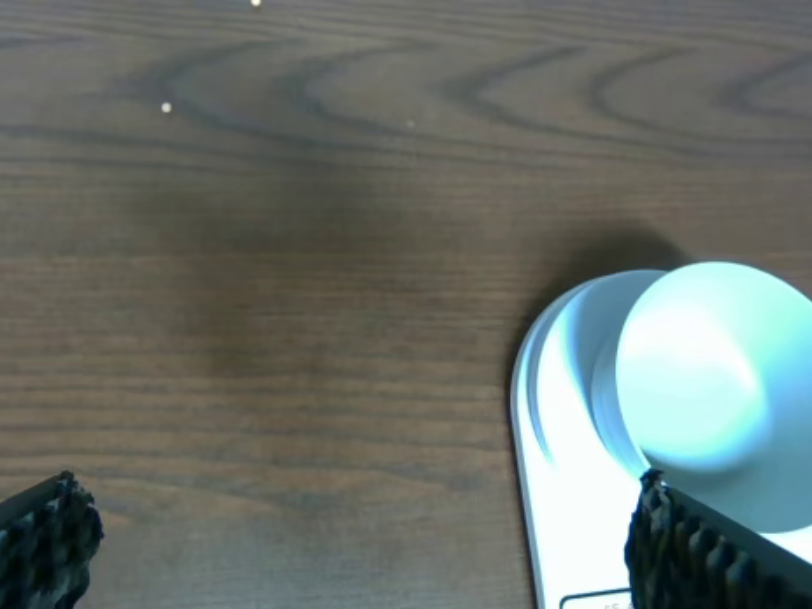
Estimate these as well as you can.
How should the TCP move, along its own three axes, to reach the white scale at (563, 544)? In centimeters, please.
Right by 9.6 centimeters, down by 14.9 centimeters, forward by 12.9 centimeters.
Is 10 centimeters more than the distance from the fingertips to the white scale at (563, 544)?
Nope.
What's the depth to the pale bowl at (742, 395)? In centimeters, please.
29.1 centimeters.
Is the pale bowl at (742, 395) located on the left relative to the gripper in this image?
Nope.
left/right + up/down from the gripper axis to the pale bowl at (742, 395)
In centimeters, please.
Right by 19.3 centimeters, down by 9.2 centimeters.
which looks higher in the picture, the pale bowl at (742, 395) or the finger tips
The pale bowl at (742, 395).
